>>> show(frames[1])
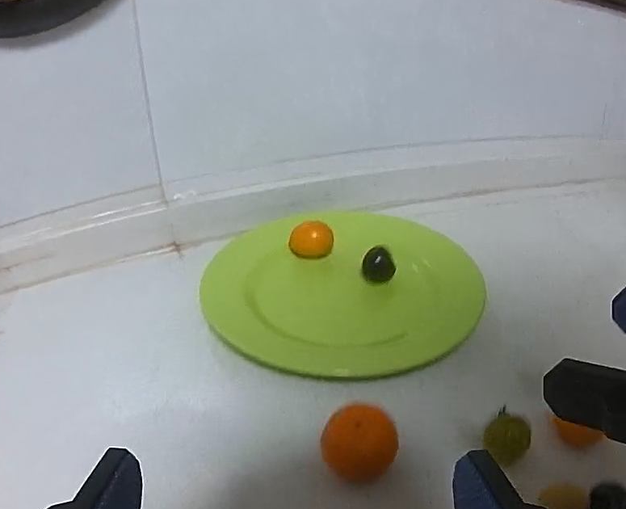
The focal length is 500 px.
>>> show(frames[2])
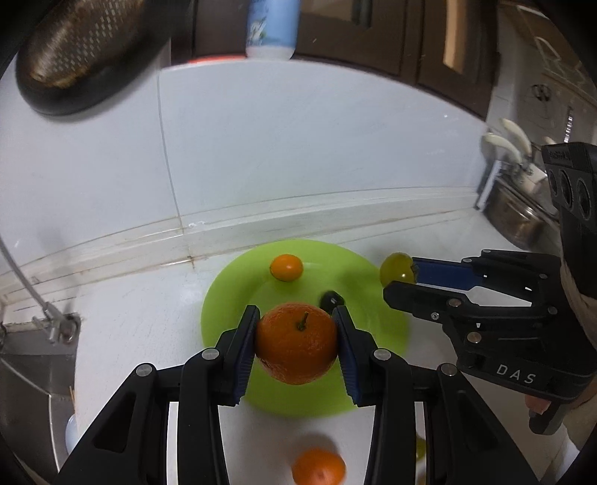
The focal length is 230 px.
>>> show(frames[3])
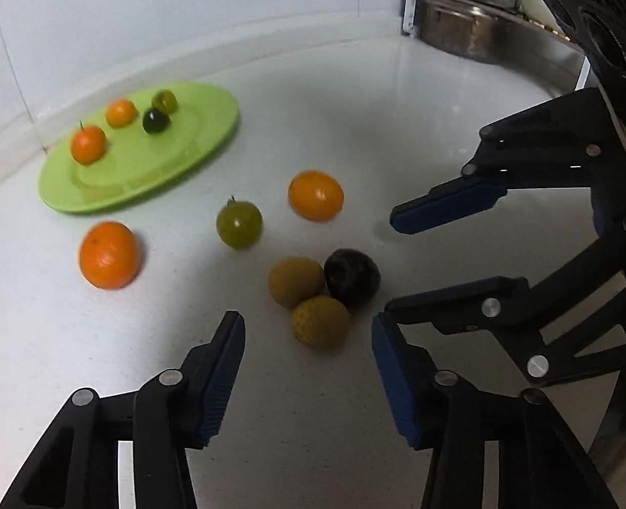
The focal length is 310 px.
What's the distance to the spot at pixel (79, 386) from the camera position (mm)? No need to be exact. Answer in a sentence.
It's about 127 millimeters away.
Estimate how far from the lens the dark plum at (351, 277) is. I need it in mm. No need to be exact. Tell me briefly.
149 millimeters from the camera.
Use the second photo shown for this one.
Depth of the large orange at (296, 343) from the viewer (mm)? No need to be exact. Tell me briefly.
Close to 88 millimeters.
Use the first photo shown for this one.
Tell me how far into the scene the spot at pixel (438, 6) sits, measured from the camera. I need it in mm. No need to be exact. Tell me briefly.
Roughly 450 millimeters from the viewpoint.
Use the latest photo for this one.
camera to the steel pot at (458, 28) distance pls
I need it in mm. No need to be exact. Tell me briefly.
428 millimeters from the camera.
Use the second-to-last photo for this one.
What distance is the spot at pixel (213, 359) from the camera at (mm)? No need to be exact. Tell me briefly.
Looks like 73 millimeters.
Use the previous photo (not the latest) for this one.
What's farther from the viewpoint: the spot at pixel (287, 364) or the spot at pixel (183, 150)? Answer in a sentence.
The farther one is the spot at pixel (183, 150).
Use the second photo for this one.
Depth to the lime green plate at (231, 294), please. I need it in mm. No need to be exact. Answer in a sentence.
Its depth is about 241 millimeters.
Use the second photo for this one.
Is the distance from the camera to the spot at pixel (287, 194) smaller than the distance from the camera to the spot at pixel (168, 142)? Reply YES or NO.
NO.
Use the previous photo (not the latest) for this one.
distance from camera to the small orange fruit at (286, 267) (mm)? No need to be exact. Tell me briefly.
About 259 millimeters.
